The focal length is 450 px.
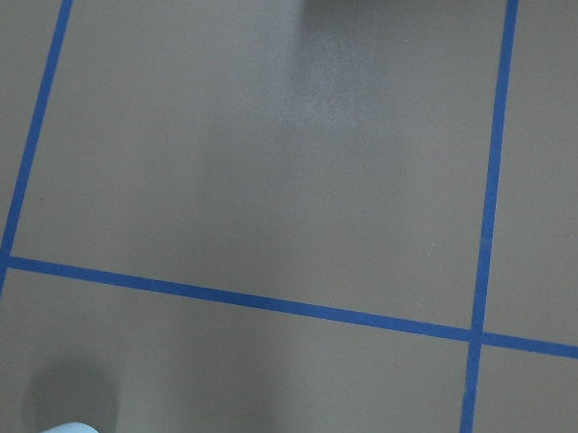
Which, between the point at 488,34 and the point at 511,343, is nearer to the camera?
the point at 511,343

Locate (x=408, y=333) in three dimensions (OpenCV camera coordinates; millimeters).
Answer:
(98, 97, 371)

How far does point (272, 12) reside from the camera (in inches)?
15.81

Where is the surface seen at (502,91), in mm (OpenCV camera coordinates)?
(188, -110, 395)

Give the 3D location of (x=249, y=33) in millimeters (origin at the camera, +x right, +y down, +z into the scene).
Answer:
(-36, -165, 399)

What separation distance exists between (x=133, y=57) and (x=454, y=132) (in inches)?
11.49

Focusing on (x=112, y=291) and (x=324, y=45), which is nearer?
(x=112, y=291)

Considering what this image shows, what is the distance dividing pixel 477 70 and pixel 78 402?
0.44 meters

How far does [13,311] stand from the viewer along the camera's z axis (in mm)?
370

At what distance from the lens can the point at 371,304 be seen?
1.225 ft

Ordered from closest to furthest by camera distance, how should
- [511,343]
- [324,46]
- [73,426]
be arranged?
[73,426] < [511,343] < [324,46]

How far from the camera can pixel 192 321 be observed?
14.60 inches

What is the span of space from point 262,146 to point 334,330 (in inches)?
6.59

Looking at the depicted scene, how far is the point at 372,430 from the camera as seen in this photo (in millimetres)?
362

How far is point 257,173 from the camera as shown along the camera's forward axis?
1.263 feet

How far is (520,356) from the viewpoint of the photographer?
369 mm

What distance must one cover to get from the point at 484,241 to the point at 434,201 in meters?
0.05

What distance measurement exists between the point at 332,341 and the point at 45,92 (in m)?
0.33

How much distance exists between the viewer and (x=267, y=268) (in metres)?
0.38

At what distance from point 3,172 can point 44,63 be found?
104 mm

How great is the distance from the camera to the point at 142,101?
0.39 metres

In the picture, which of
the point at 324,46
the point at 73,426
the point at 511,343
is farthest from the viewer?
the point at 324,46
